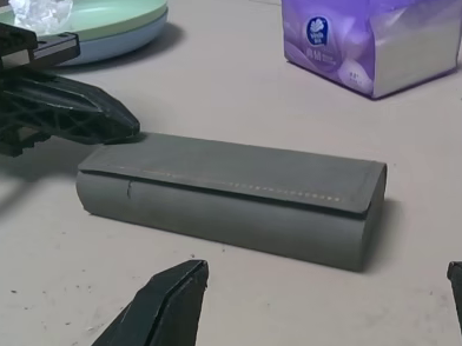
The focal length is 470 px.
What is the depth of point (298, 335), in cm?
17.9
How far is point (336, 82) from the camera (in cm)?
37.9
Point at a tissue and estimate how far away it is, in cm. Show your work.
Location: (41, 14)
Opposite edges: (13, 10), (72, 5)
Apparent size = √((72 - 13)² + (10 - 5)²) = 59 px
Actual size ≈ 5.7 cm
Distance from the camera = focal length × actual size / apparent size = 470 × 5.7 / 59 = 45.4 cm
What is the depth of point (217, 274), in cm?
20.8
